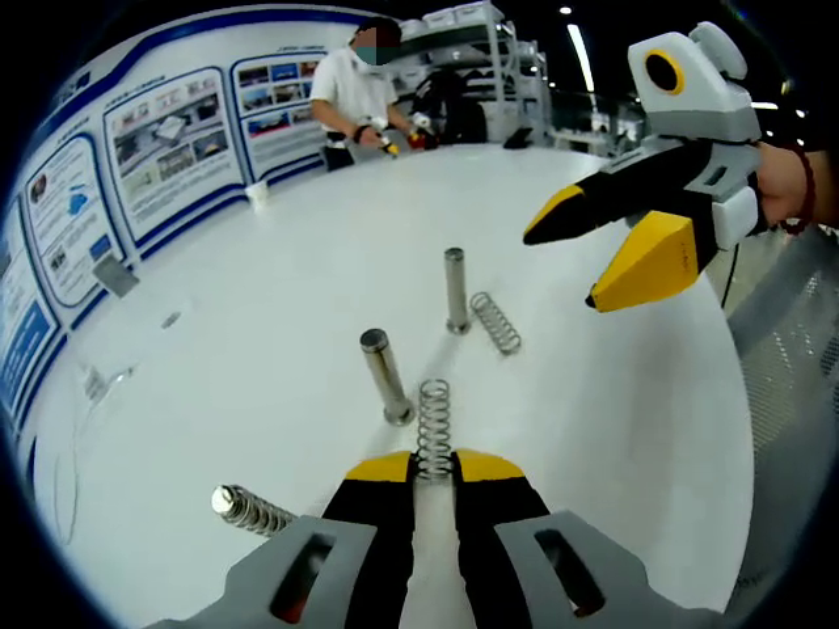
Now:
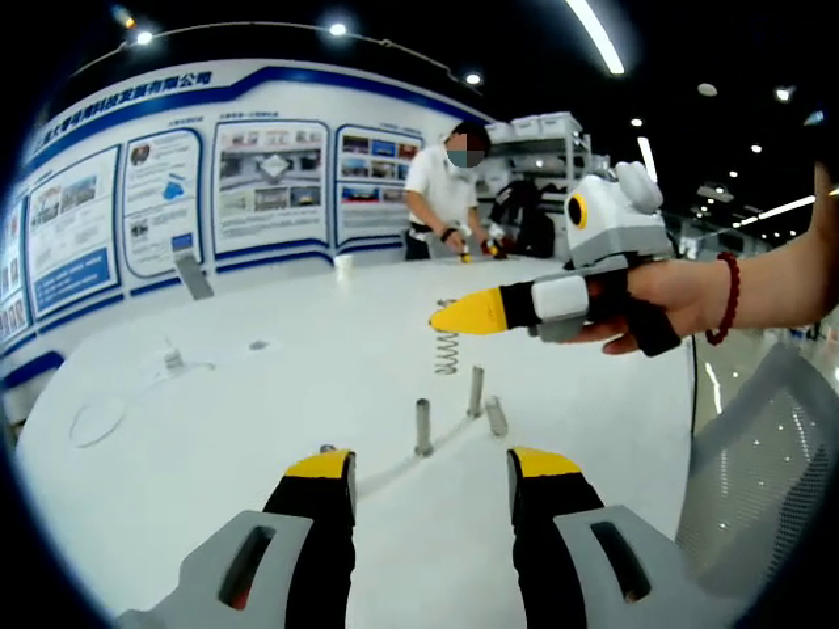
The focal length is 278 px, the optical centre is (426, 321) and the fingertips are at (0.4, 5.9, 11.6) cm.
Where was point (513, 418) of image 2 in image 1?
[519, 320]
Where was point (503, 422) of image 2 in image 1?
[508, 329]
